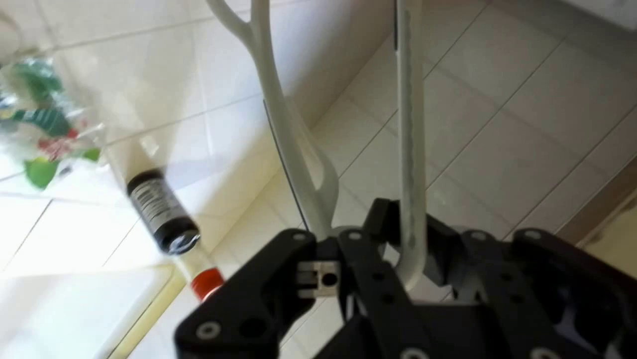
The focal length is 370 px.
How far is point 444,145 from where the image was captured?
1.617 ft

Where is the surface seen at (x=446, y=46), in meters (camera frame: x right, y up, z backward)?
(0.175, 0.188, -0.512)

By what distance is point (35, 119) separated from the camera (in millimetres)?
305

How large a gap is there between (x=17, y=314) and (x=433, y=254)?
22.00 inches

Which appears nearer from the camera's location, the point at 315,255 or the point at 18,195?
the point at 315,255

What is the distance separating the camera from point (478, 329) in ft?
0.275

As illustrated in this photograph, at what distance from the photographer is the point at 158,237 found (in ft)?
1.263

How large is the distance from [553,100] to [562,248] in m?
0.404

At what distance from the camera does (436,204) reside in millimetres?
488

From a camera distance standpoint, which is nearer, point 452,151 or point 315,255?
point 315,255

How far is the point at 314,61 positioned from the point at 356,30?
0.073 meters

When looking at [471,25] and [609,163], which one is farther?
[471,25]

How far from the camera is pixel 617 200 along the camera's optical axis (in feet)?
1.310

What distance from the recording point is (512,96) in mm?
464

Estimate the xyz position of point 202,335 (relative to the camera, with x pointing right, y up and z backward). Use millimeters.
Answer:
(-27, -35, -82)

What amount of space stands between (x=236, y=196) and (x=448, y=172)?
322mm

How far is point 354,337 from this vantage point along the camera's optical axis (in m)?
0.085
